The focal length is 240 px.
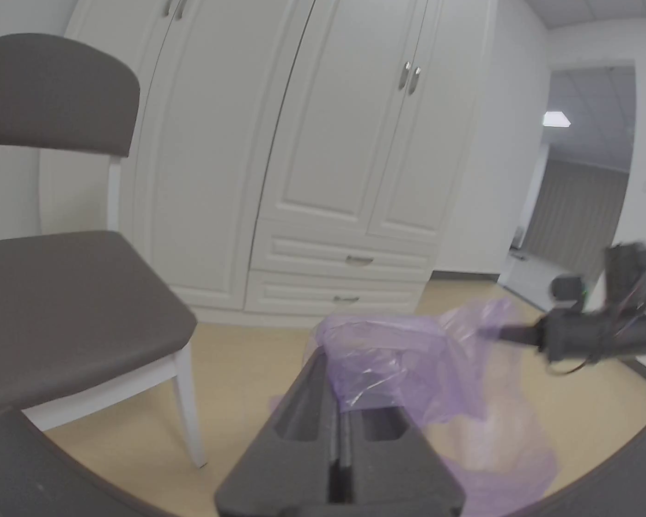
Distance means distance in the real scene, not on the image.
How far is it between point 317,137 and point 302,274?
0.48m

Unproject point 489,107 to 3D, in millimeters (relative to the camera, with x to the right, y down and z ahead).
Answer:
(1294, -1137, 1364)

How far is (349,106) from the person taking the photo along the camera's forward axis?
0.67 metres

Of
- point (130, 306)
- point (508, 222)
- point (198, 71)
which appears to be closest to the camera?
point (130, 306)

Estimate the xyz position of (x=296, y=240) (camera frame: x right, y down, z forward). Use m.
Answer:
(-0.090, -0.062, 0.816)

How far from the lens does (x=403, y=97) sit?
0.70 metres

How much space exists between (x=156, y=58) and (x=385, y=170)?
2.713 feet

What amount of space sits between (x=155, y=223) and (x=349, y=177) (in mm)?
651

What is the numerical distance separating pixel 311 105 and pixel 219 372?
0.88m

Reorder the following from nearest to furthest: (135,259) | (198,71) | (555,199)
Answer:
(135,259) → (198,71) → (555,199)

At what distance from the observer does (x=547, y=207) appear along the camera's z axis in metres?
4.68

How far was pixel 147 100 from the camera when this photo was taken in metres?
0.51

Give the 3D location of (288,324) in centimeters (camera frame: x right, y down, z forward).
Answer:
(-14.2, 27.5, 98.2)

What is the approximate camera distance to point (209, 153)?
0.63 m

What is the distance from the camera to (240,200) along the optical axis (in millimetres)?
712

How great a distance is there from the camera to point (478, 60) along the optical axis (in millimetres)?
684

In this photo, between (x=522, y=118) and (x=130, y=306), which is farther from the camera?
(x=522, y=118)

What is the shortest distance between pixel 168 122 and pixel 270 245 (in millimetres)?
500

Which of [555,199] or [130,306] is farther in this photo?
[555,199]

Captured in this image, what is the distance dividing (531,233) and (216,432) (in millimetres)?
7611

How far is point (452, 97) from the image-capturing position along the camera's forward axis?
736 mm

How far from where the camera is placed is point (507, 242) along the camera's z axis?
2041 millimetres

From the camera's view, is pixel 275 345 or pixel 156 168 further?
pixel 275 345
